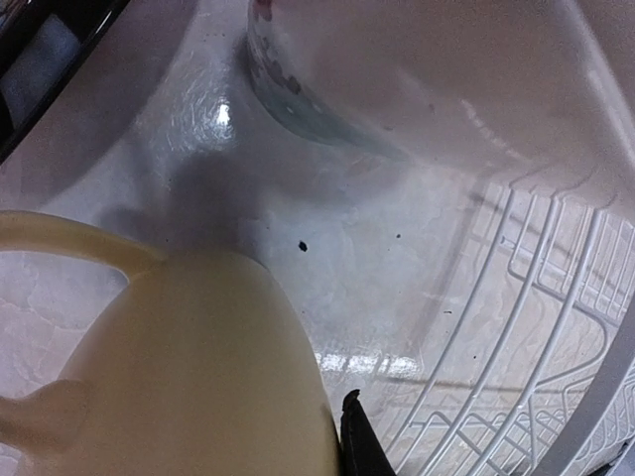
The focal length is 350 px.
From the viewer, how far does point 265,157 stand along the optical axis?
0.143m

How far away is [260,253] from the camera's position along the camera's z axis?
0.152m

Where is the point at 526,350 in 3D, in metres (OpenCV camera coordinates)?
(0.155, 0.083, 0.220)

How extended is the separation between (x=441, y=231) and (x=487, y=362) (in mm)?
108

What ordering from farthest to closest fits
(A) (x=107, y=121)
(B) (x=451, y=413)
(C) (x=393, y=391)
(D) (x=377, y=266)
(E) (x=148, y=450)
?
(B) (x=451, y=413), (C) (x=393, y=391), (D) (x=377, y=266), (A) (x=107, y=121), (E) (x=148, y=450)

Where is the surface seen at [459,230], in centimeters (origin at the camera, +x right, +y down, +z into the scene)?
(7.6, -0.4, 17.8)

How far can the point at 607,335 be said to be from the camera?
10.41 inches

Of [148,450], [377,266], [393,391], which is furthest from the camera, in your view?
[393,391]

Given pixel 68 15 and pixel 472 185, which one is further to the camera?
pixel 472 185

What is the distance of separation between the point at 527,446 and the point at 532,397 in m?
0.081

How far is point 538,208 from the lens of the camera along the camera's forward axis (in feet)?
0.629

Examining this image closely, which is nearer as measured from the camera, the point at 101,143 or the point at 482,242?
the point at 101,143

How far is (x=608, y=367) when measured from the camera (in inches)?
2.84

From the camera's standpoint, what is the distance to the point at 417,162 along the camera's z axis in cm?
16.1

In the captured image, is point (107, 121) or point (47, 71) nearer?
point (47, 71)

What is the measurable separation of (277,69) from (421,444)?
0.247 meters

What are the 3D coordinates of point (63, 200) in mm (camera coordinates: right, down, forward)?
(-110, -16, 123)

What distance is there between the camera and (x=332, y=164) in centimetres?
15.1

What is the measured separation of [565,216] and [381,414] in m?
0.181

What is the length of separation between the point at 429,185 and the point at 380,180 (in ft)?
0.089

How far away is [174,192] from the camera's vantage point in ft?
0.447

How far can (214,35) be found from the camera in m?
0.125

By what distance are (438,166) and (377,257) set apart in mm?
54
